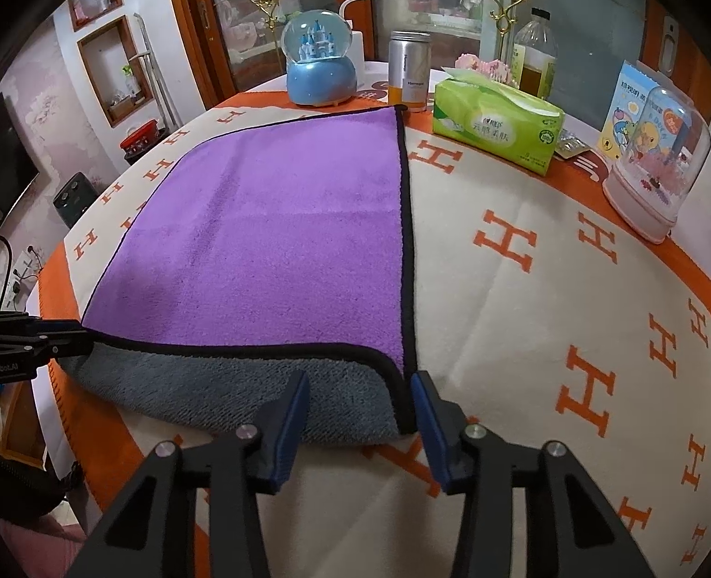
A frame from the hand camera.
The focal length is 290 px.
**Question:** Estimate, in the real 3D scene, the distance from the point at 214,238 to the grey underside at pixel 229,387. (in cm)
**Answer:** roughly 12.4 cm

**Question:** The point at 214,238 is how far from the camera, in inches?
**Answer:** roughly 7.9 in

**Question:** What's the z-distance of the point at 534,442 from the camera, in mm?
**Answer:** roughly 111 mm

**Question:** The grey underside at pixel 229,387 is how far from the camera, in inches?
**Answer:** roughly 5.1 in

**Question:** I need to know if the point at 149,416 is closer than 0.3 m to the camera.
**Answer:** yes

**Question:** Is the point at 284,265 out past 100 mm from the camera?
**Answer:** yes

